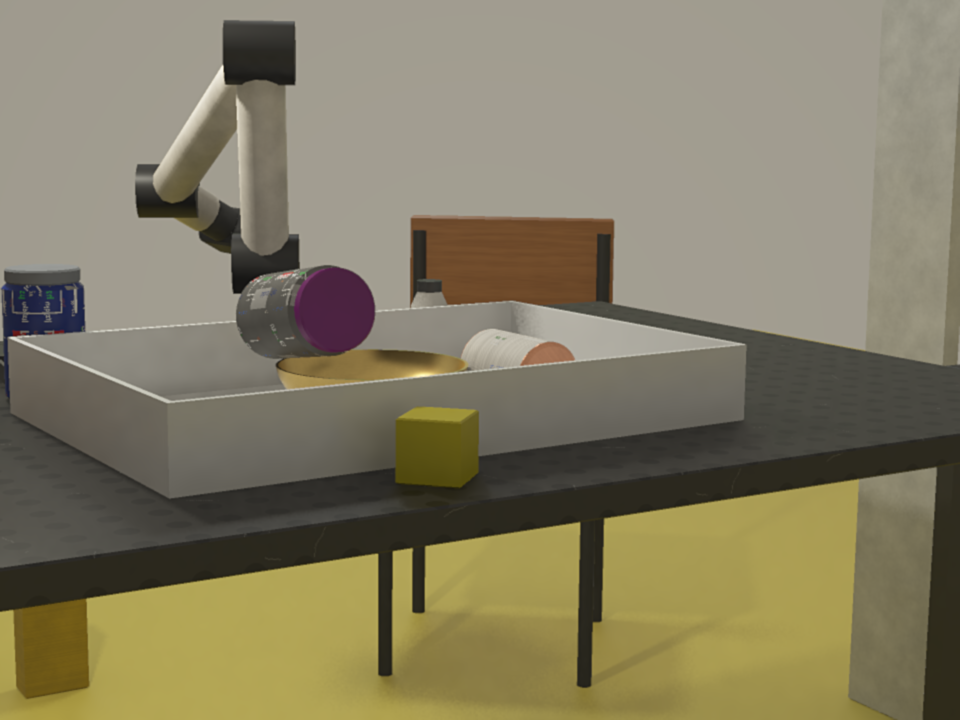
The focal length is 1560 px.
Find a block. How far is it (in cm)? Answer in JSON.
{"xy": [437, 447], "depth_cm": 124.1}
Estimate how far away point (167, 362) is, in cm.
160.9
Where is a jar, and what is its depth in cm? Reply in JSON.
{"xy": [305, 313], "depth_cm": 142.2}
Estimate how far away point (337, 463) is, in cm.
128.2
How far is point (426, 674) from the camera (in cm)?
297.6
